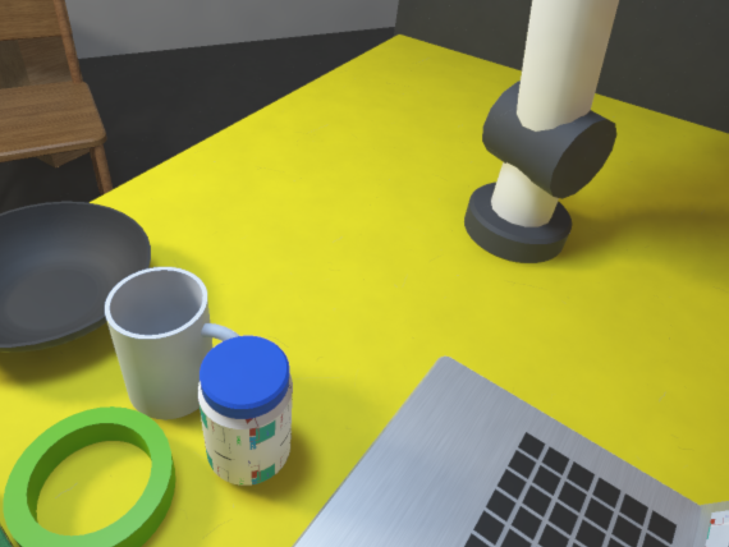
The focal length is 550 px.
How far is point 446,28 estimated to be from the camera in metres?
1.031

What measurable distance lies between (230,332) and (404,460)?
15.7 centimetres

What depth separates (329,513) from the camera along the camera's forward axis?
14.93 inches

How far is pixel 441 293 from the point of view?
56.0 cm

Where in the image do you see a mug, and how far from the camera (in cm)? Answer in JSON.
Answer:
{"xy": [168, 355], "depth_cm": 37.7}

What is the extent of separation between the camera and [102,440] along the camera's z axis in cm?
40.7

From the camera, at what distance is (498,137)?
0.557 metres

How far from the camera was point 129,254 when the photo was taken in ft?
1.701

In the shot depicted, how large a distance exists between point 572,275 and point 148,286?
0.429 metres

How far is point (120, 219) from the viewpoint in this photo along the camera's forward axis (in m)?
0.526

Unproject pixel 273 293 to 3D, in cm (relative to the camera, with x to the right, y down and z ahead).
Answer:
(-8.9, 1.9, 53.4)

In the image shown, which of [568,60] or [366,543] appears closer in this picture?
[366,543]

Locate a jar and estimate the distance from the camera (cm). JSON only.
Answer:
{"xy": [246, 409], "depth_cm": 33.3}

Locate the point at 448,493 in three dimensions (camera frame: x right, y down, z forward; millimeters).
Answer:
(58, 153, 399)

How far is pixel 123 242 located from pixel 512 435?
1.278 ft

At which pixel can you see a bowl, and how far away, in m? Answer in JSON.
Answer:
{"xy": [31, 276], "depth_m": 0.509}

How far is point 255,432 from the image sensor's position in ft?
1.142

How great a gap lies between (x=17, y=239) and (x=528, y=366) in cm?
49.2
